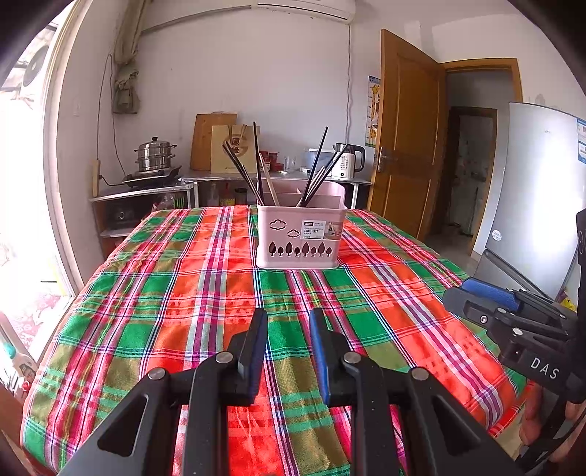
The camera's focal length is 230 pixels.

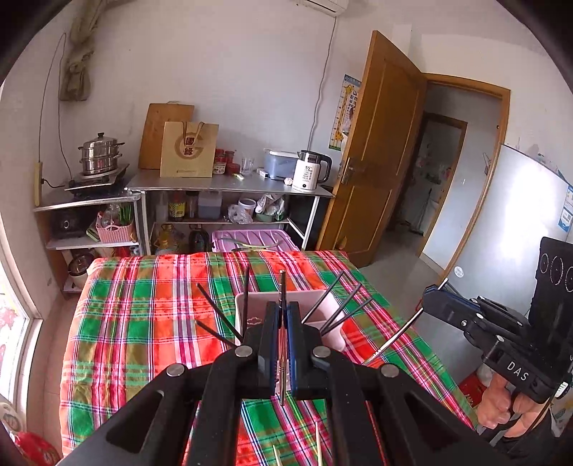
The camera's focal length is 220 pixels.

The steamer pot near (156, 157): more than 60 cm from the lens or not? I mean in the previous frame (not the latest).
Yes.
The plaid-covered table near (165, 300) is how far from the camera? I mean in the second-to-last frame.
The camera is 28.2 cm from the plaid-covered table near (165, 300).
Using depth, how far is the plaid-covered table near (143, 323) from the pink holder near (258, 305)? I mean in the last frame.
Looks like 24.5 cm.
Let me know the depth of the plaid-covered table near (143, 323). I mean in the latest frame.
It's 34.9 cm away.
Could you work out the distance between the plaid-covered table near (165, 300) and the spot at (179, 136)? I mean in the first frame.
They're about 159.1 cm apart.
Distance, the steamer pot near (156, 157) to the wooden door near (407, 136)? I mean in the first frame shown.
My estimate is 172.6 cm.
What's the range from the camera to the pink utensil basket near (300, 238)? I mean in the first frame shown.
I'd estimate 37.2 cm.
